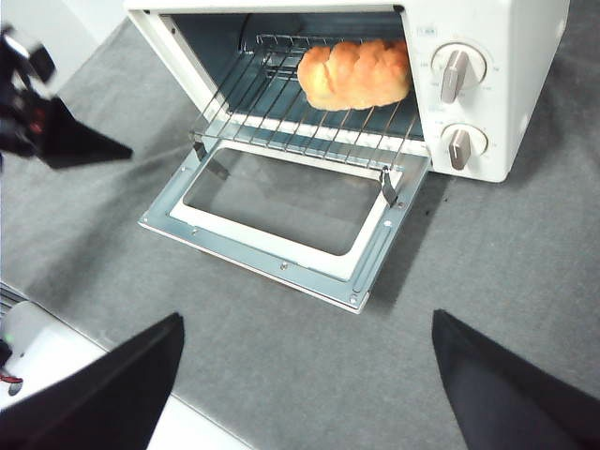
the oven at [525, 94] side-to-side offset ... right: 17 cm
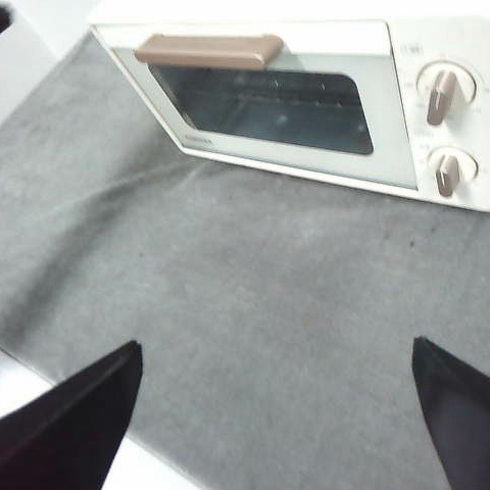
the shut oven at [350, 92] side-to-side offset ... right: 5 cm
